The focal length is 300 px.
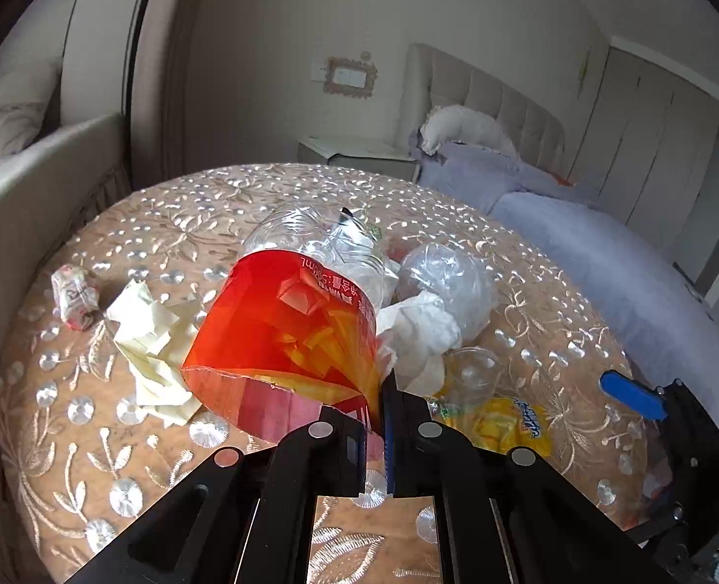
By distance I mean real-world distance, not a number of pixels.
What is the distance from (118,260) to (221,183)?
9.61 inches

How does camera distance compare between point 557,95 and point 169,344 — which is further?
point 557,95

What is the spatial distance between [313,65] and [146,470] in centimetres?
150.9

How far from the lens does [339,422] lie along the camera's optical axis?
79 millimetres

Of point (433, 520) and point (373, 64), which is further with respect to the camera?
point (373, 64)

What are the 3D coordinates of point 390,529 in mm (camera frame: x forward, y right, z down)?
(126, 16, 130)

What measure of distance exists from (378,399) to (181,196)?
1.432 ft

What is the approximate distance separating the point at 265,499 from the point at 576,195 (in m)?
2.212

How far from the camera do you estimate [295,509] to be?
0.160 feet

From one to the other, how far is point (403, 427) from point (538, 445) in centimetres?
13.9

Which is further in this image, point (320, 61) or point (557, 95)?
point (557, 95)

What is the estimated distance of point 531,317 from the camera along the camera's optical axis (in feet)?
1.012

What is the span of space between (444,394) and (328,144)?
1.267 meters

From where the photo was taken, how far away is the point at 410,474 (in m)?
0.065

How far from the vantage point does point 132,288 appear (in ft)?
0.433

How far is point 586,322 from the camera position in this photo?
0.325m

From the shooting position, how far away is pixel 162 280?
241 millimetres

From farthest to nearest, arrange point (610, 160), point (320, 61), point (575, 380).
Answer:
point (610, 160)
point (320, 61)
point (575, 380)

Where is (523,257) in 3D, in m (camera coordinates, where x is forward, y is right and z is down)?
(0.437, 0.267, -0.058)

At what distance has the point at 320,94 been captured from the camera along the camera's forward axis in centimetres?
121.1

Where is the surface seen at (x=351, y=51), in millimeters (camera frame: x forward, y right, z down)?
(1111, -51, -1161)

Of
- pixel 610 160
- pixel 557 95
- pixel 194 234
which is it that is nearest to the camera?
pixel 194 234

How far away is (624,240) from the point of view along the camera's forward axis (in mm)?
1149
